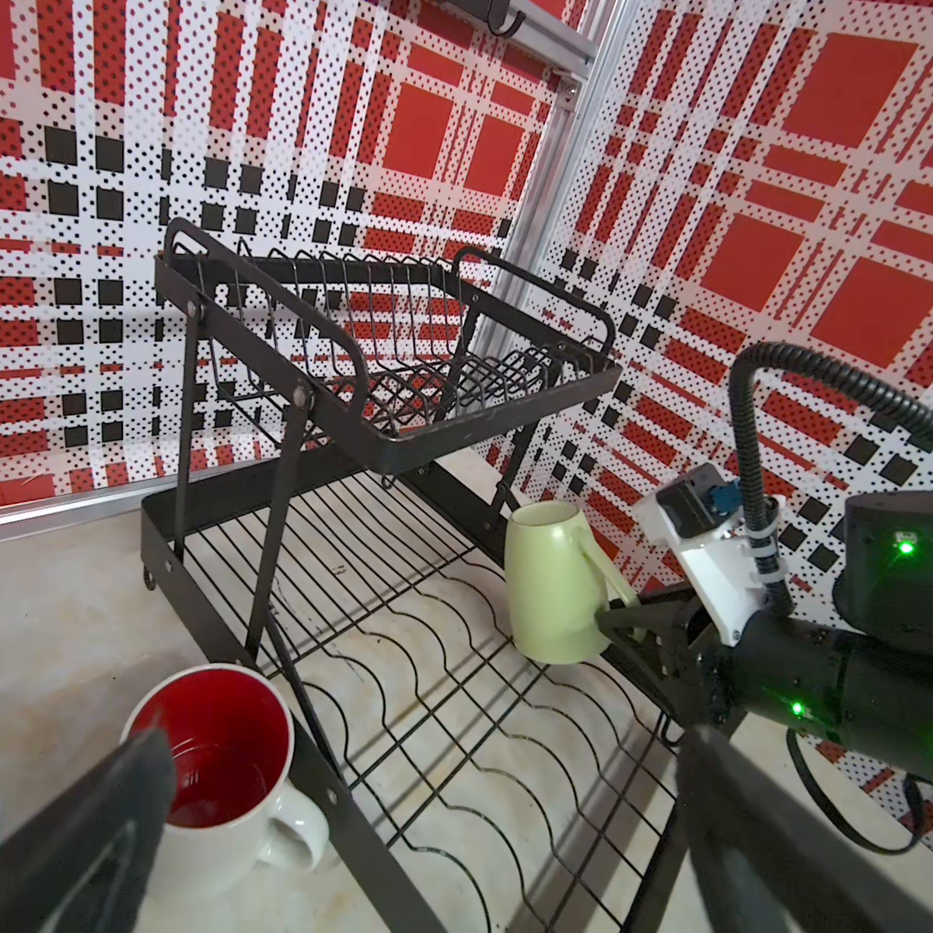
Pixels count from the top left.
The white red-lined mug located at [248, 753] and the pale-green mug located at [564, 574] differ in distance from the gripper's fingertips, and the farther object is the pale-green mug.
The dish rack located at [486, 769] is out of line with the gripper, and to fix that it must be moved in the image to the left.
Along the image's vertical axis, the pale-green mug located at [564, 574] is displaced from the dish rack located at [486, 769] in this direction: up.
